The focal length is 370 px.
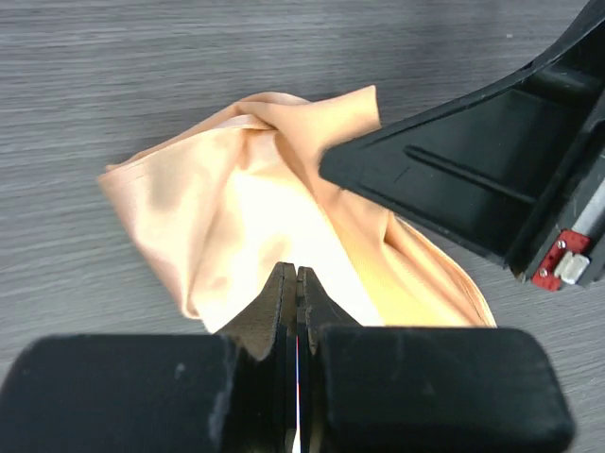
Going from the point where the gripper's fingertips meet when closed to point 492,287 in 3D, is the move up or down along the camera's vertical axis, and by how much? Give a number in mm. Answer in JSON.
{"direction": "down", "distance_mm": 21}

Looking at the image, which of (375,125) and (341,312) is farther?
(375,125)

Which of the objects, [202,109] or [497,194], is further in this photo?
[202,109]

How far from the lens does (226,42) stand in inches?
7.22

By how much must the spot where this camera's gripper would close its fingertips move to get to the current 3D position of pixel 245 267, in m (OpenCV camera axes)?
(-0.024, 0.000, 0.024)

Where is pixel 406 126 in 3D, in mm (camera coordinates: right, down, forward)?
(39, -39, 141)

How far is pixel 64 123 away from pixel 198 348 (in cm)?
18.5

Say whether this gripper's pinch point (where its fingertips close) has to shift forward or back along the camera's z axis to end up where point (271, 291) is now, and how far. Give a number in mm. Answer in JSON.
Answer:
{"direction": "back", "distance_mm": 37}

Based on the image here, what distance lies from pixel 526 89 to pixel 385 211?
2.60 inches

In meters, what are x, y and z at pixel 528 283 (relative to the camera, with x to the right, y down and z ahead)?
(0.156, 0.038, 0.255)

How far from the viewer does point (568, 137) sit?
0.405ft

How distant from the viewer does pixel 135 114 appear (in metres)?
0.180

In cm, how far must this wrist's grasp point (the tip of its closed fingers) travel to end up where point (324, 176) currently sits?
4.3

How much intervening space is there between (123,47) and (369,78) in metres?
0.125

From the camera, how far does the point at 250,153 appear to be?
0.157 metres

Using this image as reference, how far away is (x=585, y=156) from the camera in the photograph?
4.39 inches

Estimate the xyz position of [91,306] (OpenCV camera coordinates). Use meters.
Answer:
(-0.111, 0.041, 0.192)

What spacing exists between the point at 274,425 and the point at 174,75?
0.559 feet

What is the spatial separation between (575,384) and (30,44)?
408 millimetres

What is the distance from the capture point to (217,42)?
7.19 inches

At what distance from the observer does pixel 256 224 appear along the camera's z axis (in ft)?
0.543

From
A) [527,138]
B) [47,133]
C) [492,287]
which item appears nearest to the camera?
[527,138]

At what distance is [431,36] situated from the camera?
0.207m

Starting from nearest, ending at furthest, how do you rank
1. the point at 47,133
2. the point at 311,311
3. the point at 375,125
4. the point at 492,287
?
the point at 311,311
the point at 375,125
the point at 47,133
the point at 492,287

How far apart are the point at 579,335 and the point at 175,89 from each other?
323 mm

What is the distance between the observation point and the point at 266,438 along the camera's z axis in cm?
6.0

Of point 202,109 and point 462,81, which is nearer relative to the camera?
point 202,109
